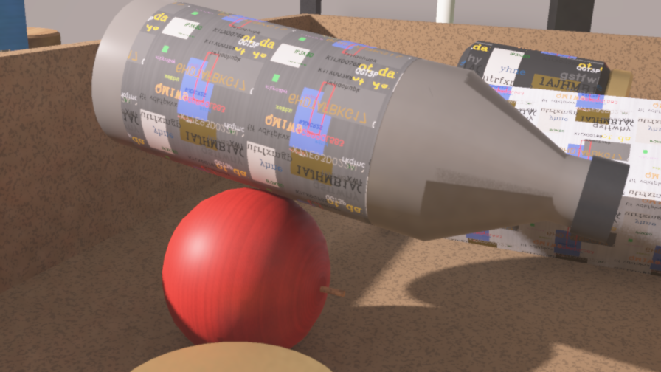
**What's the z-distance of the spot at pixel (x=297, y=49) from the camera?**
about 27.5 cm

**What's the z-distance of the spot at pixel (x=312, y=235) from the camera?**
about 29.3 cm

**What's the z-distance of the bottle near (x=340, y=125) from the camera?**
about 25.9 cm

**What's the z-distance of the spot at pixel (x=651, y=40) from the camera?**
about 56.2 cm

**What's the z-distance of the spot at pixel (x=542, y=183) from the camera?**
about 25.4 cm

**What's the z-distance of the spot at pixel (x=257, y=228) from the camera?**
about 27.8 cm

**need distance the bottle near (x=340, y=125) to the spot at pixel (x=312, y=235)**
about 5.5 cm

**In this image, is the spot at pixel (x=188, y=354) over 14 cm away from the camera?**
yes

